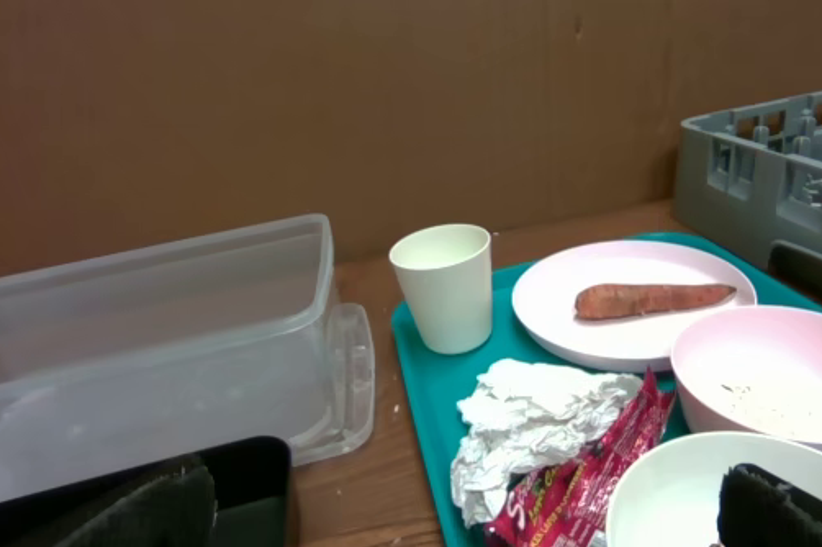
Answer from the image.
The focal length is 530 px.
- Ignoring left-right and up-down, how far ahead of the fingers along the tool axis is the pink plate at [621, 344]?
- around 267 millimeters
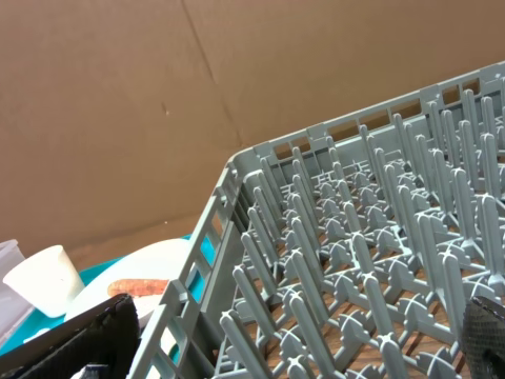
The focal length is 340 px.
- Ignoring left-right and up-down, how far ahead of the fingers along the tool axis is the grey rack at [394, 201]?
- around 299 millimeters
